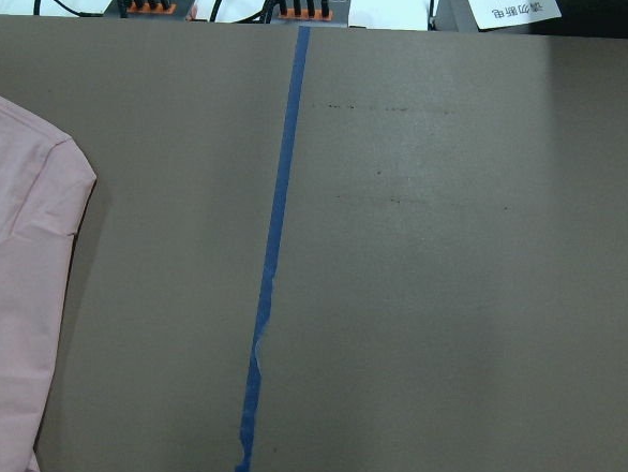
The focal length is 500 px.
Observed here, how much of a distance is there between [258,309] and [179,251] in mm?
78

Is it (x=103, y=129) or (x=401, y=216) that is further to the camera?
(x=103, y=129)

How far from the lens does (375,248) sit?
37.5 centimetres

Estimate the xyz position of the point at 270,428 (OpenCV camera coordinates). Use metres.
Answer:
(-0.030, 0.132, 0.344)

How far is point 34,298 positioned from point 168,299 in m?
0.10

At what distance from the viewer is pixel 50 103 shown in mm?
433

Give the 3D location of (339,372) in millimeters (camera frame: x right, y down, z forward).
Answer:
(18, 96, 351)

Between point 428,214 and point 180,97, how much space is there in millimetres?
231

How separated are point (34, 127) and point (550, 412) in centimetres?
45.9

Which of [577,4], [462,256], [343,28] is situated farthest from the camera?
[577,4]

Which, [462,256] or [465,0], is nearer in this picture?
[462,256]

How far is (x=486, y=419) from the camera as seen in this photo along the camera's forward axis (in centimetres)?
33.6

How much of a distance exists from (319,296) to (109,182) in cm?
19.6

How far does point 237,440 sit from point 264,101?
26.5 cm

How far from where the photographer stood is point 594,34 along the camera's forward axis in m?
0.46

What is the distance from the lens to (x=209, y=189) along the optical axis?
0.40 metres

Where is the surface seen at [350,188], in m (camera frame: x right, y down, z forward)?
(0.029, -0.038, 0.391)

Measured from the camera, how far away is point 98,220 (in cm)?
39.9

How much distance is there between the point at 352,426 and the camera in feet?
1.12

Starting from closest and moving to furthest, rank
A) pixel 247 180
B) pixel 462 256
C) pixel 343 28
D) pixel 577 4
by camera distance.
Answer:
pixel 462 256, pixel 247 180, pixel 343 28, pixel 577 4

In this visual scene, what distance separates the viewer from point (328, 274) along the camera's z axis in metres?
0.37

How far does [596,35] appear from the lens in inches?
17.96

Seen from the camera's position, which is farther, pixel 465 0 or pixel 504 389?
pixel 465 0
